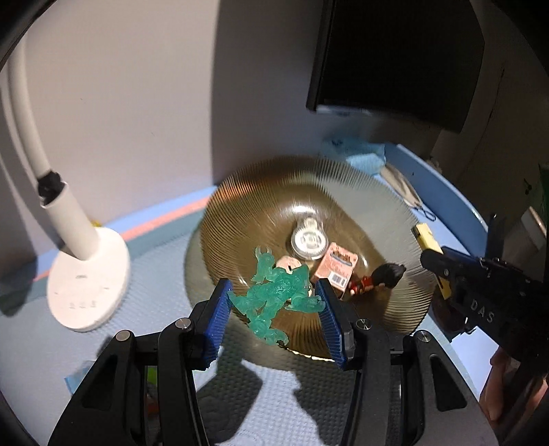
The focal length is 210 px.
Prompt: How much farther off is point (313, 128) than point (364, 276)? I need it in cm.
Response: 14.4 centimeters

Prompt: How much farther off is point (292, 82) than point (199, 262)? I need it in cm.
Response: 4.1 centimeters

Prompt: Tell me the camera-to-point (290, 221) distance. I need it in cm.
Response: 29.3 centimeters

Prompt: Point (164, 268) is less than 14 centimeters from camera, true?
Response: no

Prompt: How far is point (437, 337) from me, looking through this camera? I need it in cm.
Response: 19.1 centimeters

